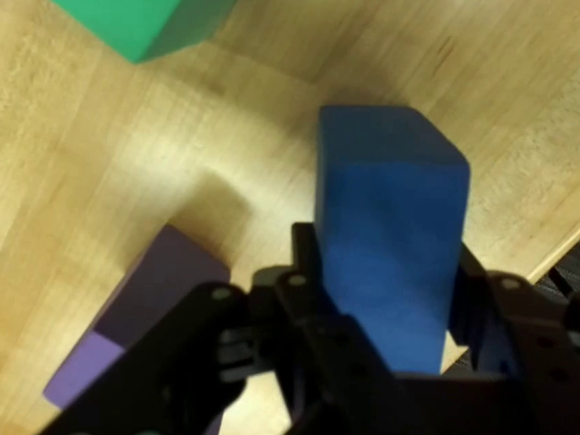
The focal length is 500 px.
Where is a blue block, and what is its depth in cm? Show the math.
Pixel: (394, 174)
Opposite edges: (317, 235), (461, 242)
Size in pixels = √((461 - 317)² + (242 - 235)²) = 144 px
True size ≈ 3.8 cm
Distance from the camera = focal length × true size / size in pixels = 500 × 3.8 / 144 = 13.2 cm
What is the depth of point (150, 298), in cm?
17.6
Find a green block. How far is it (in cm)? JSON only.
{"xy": [152, 4], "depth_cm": 11.4}
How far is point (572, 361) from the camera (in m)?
0.090
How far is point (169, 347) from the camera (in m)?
0.097
